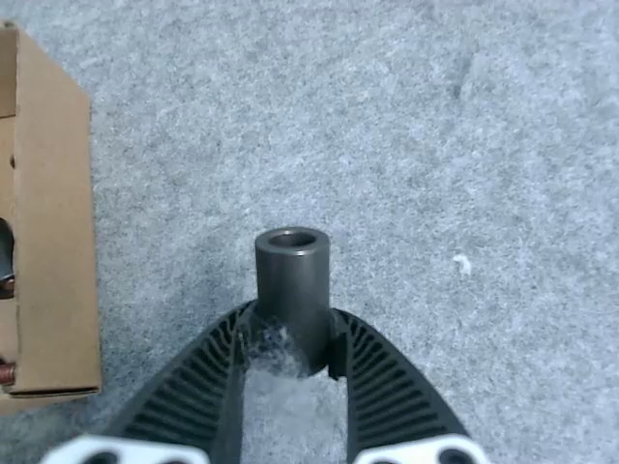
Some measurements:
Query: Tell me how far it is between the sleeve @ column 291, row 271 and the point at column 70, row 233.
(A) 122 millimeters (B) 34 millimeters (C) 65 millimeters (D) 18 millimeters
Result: A
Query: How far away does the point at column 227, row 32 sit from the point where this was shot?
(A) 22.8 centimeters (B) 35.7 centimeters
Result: A
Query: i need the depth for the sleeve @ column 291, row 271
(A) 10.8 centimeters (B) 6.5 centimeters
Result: A
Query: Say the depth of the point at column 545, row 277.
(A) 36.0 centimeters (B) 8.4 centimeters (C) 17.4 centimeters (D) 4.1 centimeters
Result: C
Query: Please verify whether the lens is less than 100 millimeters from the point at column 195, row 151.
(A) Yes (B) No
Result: B
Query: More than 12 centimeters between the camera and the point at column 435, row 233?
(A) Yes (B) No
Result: A
